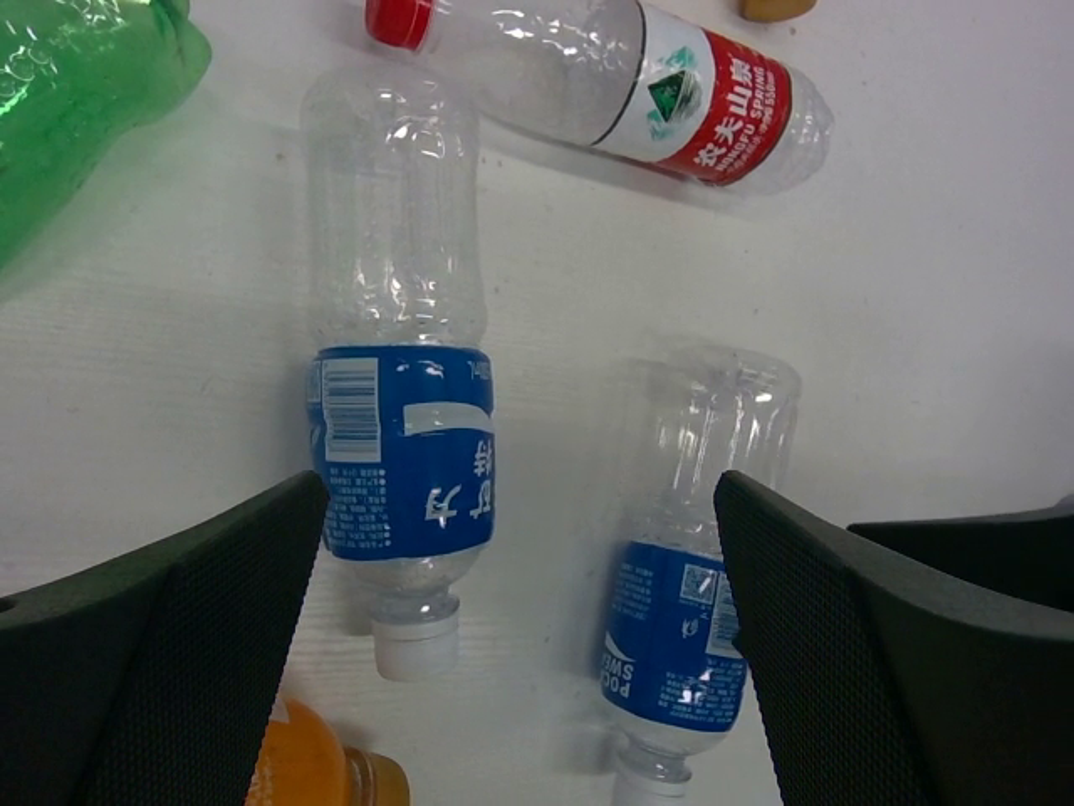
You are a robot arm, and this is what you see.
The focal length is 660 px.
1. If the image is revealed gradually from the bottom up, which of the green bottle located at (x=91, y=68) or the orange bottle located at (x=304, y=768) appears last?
the green bottle
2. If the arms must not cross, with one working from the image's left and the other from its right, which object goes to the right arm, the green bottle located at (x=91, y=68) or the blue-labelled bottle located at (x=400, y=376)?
the blue-labelled bottle
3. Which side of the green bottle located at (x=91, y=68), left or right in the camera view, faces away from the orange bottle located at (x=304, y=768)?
left
